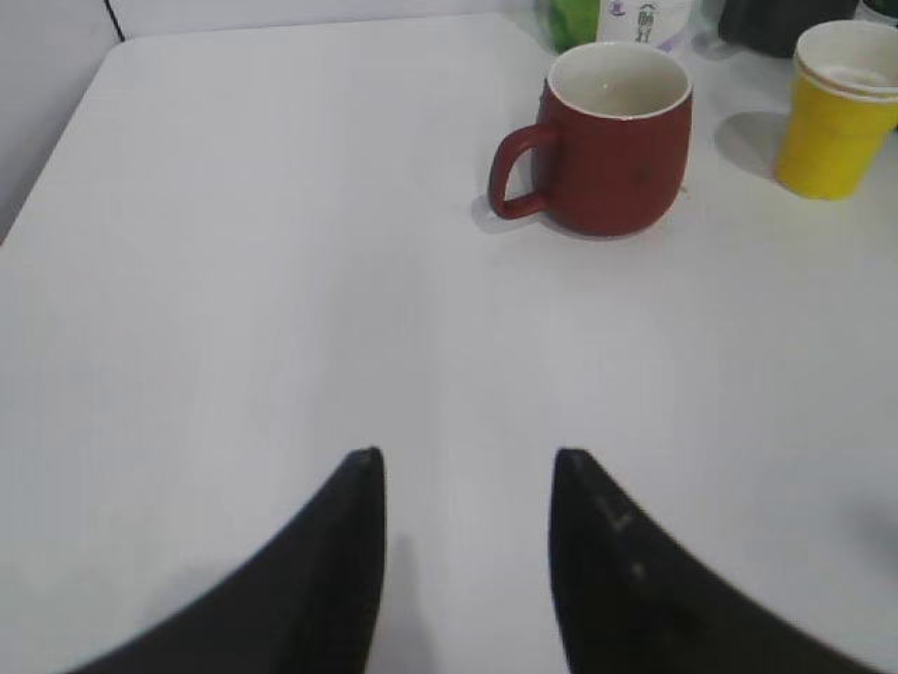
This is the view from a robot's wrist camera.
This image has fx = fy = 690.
Give me the width of the cup at x=609, y=134, please. (Unit: cm)
=> about 8.4 cm
